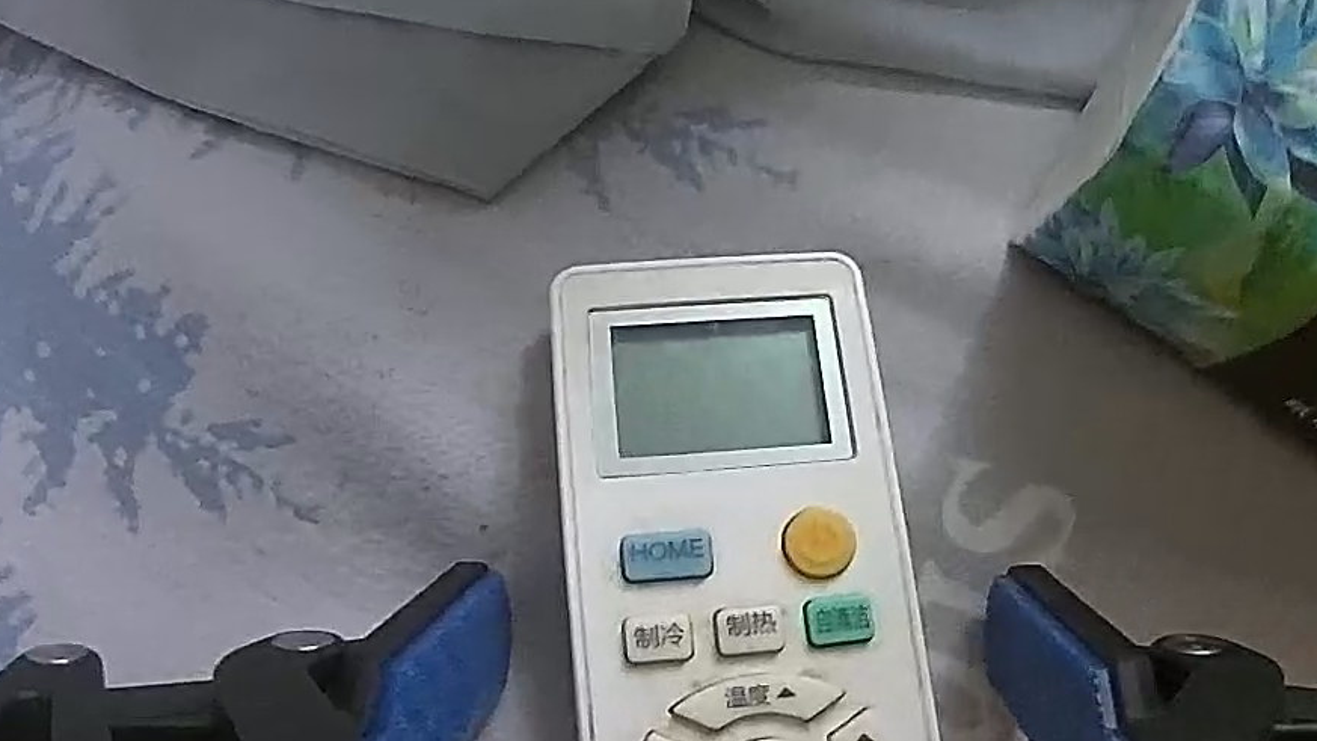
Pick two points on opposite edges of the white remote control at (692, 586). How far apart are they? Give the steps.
Physical size ≈ 4.3 cm
Endpoints: (570, 599), (912, 564)
Size in pixels = √((912 - 570)² + (599 - 564)²) = 344 px
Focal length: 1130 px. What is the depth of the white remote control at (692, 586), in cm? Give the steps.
Distance = focal length × physical size / size in pixels = 1130 × 4.3 / 344 = 14.1 cm
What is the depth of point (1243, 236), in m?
0.131
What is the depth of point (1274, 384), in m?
0.151
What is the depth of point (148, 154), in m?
0.156
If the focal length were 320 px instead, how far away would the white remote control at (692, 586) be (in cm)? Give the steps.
Distance = focal length × physical size / size in pixels = 320 × 4.3 / 344 = 4.0 cm
